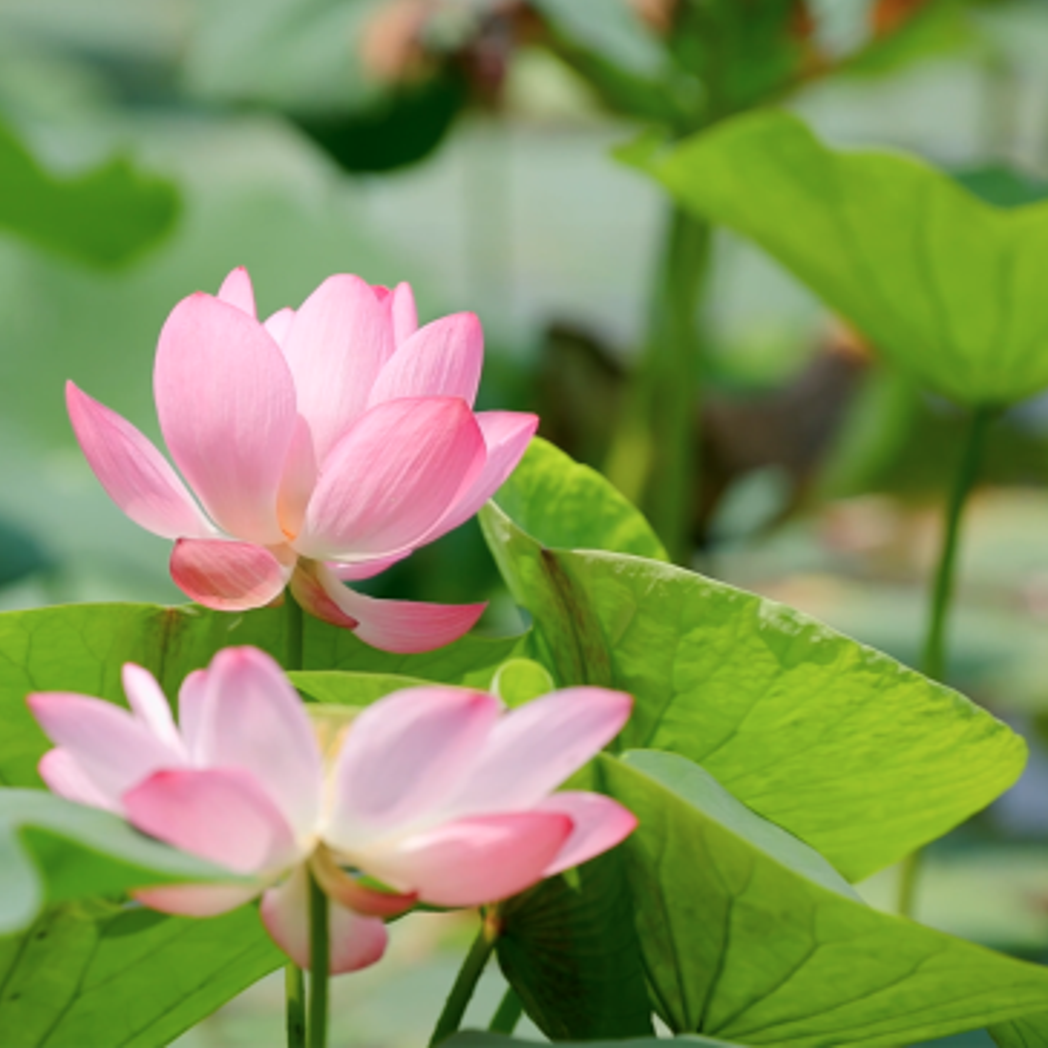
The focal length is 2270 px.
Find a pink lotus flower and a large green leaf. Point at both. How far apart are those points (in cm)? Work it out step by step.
Pink lotus flower: pixel (341, 793), depth ≈ 59.4 cm
Large green leaf: pixel (12, 657), depth ≈ 71.9 cm
Offset across the image ≈ 10.2 cm
Depth offset = 71.9 - 59.4 = 12.5 cm
Total distance = √(offset across the image² + depth offset²) = √(10.2² + 12.5²) = 16.1 cm
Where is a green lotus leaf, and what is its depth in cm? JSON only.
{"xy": [758, 692], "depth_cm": 69.3}
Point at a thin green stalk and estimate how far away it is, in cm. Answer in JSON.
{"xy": [945, 603], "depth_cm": 104.5}
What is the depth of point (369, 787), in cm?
59.2
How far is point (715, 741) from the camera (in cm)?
70.7
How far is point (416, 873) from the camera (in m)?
0.60
